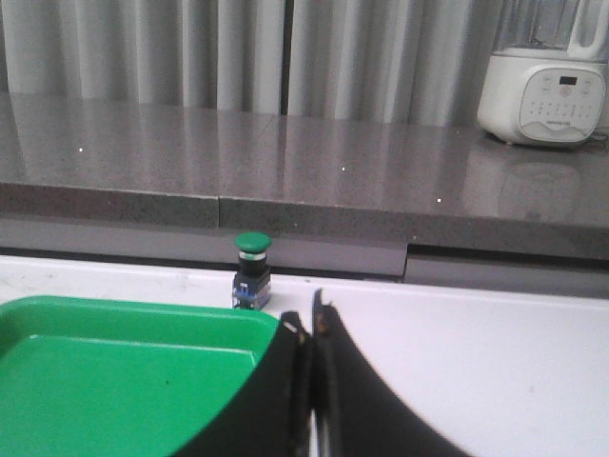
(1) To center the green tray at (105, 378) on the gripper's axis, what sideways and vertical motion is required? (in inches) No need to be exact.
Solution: It's 6 in to the left and 7 in down.
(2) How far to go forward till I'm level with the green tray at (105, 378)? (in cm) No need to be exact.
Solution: The green tray at (105, 378): 21 cm.
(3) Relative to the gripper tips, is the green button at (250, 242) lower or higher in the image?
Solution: The green button at (250, 242) is higher in the image.
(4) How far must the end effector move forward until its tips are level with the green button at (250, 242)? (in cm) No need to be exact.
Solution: Looks like 33 cm.
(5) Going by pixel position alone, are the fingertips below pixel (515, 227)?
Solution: Yes.
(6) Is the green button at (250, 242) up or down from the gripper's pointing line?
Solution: The gripper should go down.
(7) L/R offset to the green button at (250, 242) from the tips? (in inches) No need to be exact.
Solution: Best guess: 2 in to the left.
